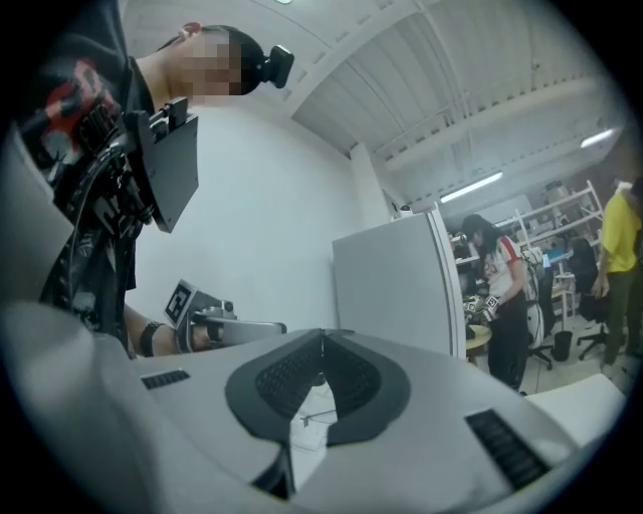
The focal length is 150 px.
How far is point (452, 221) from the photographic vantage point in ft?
9.075

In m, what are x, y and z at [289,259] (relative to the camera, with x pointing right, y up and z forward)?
(-0.167, -0.031, 0.769)

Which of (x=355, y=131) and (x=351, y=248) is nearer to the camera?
(x=351, y=248)

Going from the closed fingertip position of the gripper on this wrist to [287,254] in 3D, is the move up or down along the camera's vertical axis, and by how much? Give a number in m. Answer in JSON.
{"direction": "up", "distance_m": 0.048}

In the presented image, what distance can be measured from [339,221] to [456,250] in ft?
10.349

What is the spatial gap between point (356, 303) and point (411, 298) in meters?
0.256

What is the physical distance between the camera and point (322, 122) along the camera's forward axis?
1362 millimetres

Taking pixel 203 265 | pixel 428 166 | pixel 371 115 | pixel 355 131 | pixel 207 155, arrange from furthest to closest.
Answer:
pixel 428 166 → pixel 355 131 → pixel 371 115 → pixel 207 155 → pixel 203 265

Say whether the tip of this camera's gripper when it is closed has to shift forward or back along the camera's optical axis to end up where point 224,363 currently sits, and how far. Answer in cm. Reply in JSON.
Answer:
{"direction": "back", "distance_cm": 4.9}

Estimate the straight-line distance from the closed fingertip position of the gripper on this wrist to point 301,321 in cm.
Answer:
67.5

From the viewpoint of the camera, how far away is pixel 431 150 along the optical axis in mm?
1481

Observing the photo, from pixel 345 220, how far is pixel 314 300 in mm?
706

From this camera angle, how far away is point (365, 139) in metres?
1.579

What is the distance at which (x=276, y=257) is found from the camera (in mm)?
720

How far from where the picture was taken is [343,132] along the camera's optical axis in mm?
1485

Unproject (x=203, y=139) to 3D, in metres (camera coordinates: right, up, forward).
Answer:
(-0.644, 0.623, 0.572)

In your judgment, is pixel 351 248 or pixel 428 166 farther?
pixel 428 166

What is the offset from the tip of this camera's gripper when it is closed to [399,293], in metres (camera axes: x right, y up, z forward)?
(0.333, -0.117, 0.480)

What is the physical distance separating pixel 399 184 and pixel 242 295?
2946 mm

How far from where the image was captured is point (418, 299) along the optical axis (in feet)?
1.751

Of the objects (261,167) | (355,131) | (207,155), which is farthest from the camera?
(355,131)

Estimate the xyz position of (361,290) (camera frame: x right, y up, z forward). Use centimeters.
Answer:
(18.7, -17.8, 69.8)

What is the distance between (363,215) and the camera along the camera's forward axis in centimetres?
145.6

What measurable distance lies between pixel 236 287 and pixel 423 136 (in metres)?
2.520

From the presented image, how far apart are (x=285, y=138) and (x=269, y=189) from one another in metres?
0.599

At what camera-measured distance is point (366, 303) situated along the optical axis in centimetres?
66.9

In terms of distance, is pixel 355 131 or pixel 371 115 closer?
pixel 371 115
